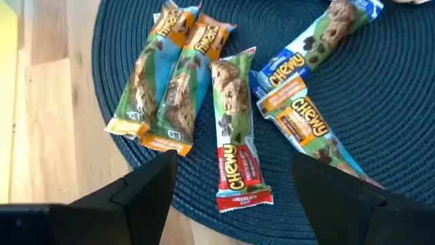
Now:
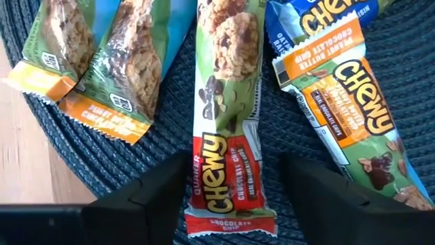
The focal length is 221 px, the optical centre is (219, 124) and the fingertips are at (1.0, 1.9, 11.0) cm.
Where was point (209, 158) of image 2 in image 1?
[228, 157]
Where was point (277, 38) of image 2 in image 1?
[257, 89]
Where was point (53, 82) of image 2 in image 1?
[137, 127]
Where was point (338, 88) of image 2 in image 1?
[294, 113]
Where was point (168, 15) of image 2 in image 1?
[197, 85]
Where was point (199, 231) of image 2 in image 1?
[226, 208]
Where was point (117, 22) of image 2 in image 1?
[169, 91]
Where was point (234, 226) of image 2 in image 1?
[247, 201]
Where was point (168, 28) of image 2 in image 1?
[197, 91]
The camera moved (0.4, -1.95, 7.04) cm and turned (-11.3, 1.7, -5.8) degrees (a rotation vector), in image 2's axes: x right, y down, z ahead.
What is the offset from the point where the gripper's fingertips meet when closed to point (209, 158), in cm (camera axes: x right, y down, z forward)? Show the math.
Same point in image 1: (228, 157)
Lens distortion: small
With the camera's turn undone = (228, 157) rotated by (11.3, -1.7, 5.8) degrees = (220, 114)
Shift in y = 114 - 158 = -44 px
Pixels from centre = 114 - 124 = -10 px
Depth = (focal length * move down - pixels from centre * move ahead) / shift = (221 * (-1.95) - (-10) * 7.04) / (-44) = (-430.95 - (-70.4)) / (-44) = -360.55 / (-44) = 8.2 cm
Right of the camera = (x - centre x) * depth / focal length = (209 - 219) * 8.2 / 221 = -0.4 cm
Down from the camera = (y - centre y) * depth / focal length = (158 - 124) * 8.2 / 221 = 1.3 cm
From the fingertips = (right, down, depth) - fingertips = (-0.4, 1.3, 8.2) - (1.0, 1.9, 11.0) = (-1.4, -0.6, -2.8) cm
Between the fingers? maybe
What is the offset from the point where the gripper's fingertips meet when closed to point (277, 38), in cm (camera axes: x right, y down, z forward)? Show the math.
Same point in image 1: (257, 89)
Lens distortion: small
With the camera's turn undone = (257, 89) rotated by (11.3, -1.7, 5.8) degrees = (258, 47)
Shift in x = 258 - 277 = -19 px
Pixels from centre = 258 - 219 = 39 px
Depth = (focal length * move right - pixels from centre * move ahead) / shift = (221 * 0.4 - 39 * 7.04) / (-19) = (88.4 - 274.56) / (-19) = -186.16 / (-19) = 9.8 cm
Right of the camera = (x - centre x) * depth / focal length = (277 - 219) * 9.8 / 221 = 2.6 cm
Down from the camera = (y - centre y) * depth / focal length = (38 - 124) * 9.8 / 221 = -3.8 cm
From the fingertips = (right, down, depth) - fingertips = (2.6, -3.8, 9.8) - (1.0, 1.9, 11.0) = (1.6, -5.7, -1.2) cm
Between the fingers? no
